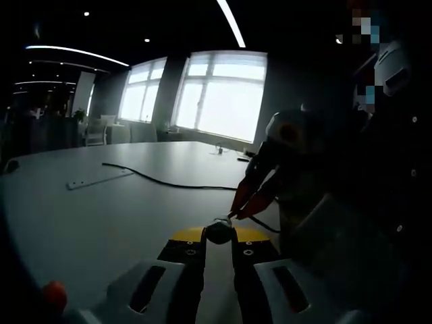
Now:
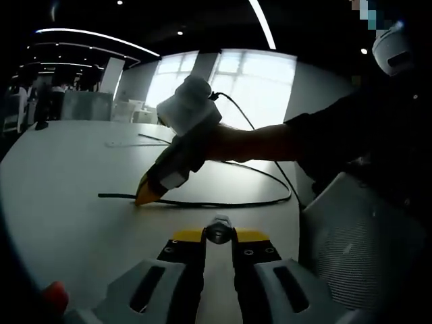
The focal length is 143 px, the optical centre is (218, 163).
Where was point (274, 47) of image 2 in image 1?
[243, 45]
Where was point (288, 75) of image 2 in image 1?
[260, 73]
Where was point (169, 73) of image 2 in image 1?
[139, 83]
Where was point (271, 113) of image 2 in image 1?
[244, 115]
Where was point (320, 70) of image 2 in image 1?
[293, 65]
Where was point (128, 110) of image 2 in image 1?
[101, 127]
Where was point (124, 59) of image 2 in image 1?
[95, 72]
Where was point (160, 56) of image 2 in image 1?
[129, 66]
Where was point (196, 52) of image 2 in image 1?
[165, 58]
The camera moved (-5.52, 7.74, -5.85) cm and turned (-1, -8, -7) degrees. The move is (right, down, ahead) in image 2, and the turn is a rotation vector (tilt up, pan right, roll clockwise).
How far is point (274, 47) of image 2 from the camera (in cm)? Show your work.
In image 1: (243, 45)
Lens distortion: too large to triangulate
Depth ≈ 184.8 cm
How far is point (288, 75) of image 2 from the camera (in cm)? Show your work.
In image 1: (260, 73)
Lens distortion: too large to triangulate
Depth ≈ 205.8 cm
